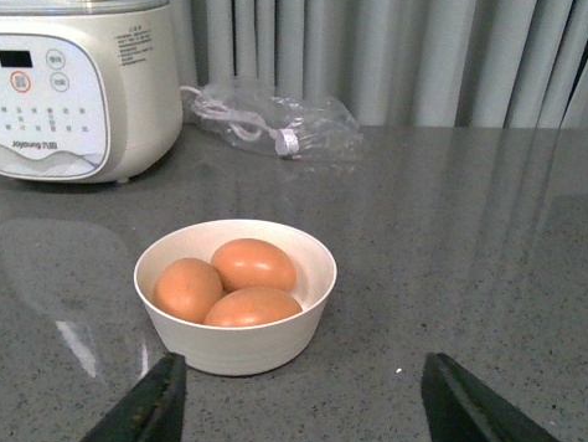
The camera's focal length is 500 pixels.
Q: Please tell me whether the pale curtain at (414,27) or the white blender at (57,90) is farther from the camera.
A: The pale curtain is further.
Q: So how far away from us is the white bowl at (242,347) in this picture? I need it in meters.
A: Close to 0.247 meters.
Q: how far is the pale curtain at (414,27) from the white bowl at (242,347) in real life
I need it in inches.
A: 23.4 inches
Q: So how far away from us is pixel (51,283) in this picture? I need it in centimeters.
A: 34.7 centimeters from the camera.
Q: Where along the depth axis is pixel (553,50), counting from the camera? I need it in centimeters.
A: The depth is 69.9 centimeters.
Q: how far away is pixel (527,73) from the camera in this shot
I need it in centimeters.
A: It's 71.8 centimeters away.
